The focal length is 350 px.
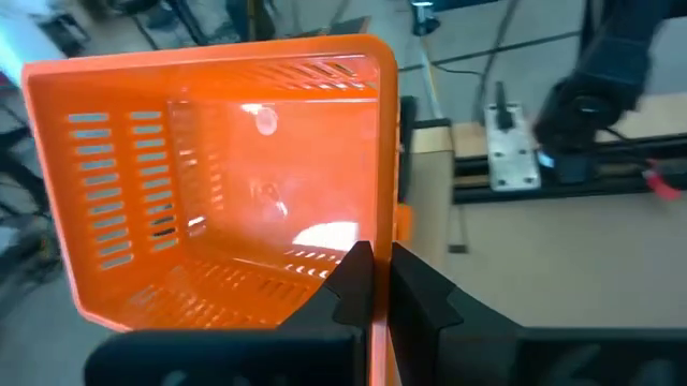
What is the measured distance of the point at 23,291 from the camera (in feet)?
6.129

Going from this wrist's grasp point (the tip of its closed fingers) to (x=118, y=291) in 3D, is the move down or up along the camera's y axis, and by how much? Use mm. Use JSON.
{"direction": "down", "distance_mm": 30}

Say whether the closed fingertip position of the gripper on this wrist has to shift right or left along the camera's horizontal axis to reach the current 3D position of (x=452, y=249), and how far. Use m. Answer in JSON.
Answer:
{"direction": "right", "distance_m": 0.106}

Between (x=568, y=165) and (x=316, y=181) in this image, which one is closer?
(x=316, y=181)

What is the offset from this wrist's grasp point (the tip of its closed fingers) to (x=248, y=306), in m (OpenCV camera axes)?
(-0.058, 0.034, 0.059)

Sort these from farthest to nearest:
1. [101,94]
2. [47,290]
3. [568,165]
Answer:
[47,290], [568,165], [101,94]

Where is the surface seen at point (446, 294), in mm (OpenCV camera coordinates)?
(20, 20, 71)

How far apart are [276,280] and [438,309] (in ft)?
0.433

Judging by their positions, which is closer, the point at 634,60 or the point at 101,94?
the point at 101,94

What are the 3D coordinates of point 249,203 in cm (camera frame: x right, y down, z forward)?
(-5.3, 0.4, 19.2)

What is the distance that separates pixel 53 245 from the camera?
6.884 ft

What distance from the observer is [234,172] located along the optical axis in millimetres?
191

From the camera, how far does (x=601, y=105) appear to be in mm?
306

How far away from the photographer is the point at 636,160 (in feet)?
1.150

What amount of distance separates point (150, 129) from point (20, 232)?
2.900 metres

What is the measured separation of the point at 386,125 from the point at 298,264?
0.389 feet

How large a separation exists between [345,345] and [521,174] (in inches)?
15.88

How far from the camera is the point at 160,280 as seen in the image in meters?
0.193

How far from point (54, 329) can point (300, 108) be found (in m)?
2.037

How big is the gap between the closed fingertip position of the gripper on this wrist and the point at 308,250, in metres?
0.079

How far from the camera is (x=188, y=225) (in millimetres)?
210

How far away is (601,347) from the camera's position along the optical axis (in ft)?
0.115

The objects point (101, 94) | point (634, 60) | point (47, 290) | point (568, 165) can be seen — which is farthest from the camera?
point (47, 290)

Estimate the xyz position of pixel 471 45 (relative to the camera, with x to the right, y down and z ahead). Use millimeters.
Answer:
(805, -971, 2218)

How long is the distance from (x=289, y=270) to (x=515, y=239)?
0.277 m

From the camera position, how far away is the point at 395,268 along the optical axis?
0.086m

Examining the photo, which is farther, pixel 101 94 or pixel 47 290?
pixel 47 290
